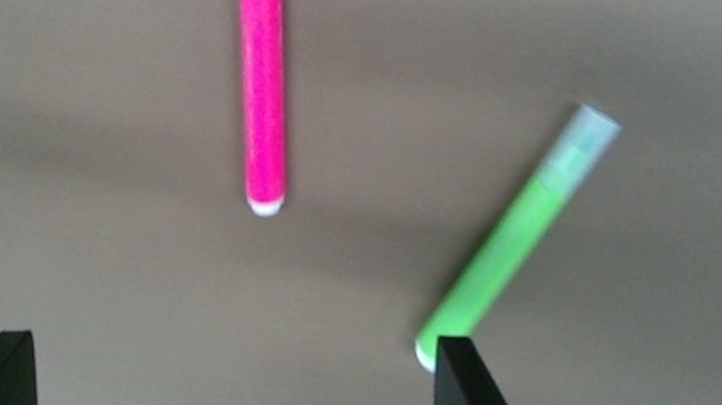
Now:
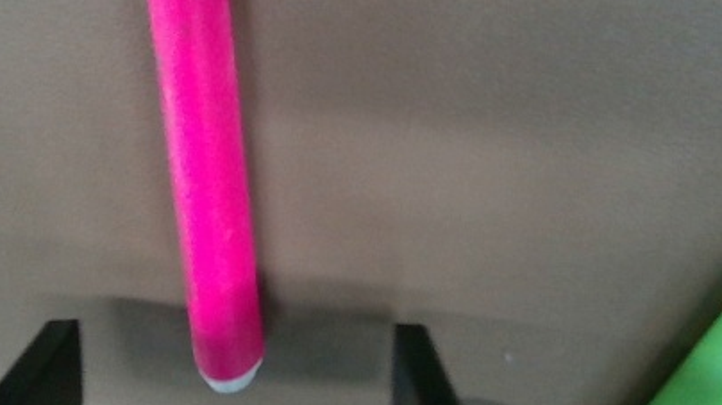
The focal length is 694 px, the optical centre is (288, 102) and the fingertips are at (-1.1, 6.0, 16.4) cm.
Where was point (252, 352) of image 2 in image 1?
[279, 189]
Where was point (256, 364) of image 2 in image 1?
[280, 199]
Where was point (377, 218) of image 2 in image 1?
[351, 123]
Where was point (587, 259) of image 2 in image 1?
[460, 149]
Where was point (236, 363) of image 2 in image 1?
[271, 192]
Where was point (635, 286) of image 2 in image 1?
[485, 163]
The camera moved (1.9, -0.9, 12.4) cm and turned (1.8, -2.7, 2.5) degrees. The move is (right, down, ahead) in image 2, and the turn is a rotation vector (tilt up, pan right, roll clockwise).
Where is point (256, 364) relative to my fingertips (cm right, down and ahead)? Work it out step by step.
Match in image 1: (280, 199)
Lens distortion: small
Without the rotation = (280, 199) rotated by (-1.8, 2.7, -2.5) degrees = (317, 221)
Disparity in y = 221 - 364 = -143 px
Pixels from centre = 221 - 102 = 119 px
Depth = (focal length · move down - pixels from centre · move ahead) / disparity = (694 · (-0.9) - 119 · 12.4) / (-143) = (-624.6 - 1475.6) / (-143) = -2100.2 / (-143) = 14.7 cm
Right of the camera = (x - centre x) · depth / focal length = (256 - 288) · 14.7 / 694 = -0.7 cm
Down from the camera = (y - centre y) · depth / focal length = (364 - 102) · 14.7 / 694 = 5.5 cm
From the fingertips = (right, down, depth) - fingertips = (-0.7, 5.5, 14.7) - (-1.1, 6.0, 16.4) = (0.4, -0.5, -1.7) cm
Between the fingers? yes
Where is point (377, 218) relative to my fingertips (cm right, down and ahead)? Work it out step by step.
Match in image 1: (351, 123)
Lens distortion: small
Without the rotation = (351, 123) rotated by (-1.8, 2.7, -2.5) degrees = (386, 142)
Disparity in y = 142 - 218 = -76 px
Pixels from centre = 142 - 102 = 40 px
Depth = (focal length · move down - pixels from centre · move ahead) / disparity = (694 · (-0.9) - 40 · 12.4) / (-76) = (-624.6 - 496) / (-76) = -1120.6 / (-76) = 14.7 cm
Right of the camera = (x - centre x) · depth / focal length = (377 - 288) · 14.7 / 694 = 1.9 cm
Down from the camera = (y - centre y) · depth / focal length = (218 - 102) · 14.7 / 694 = 2.5 cm
From the fingertips = (right, down, depth) - fingertips = (1.9, 2.5, 14.7) - (-1.1, 6.0, 16.4) = (3.0, -3.5, -1.7) cm
Between the fingers? no
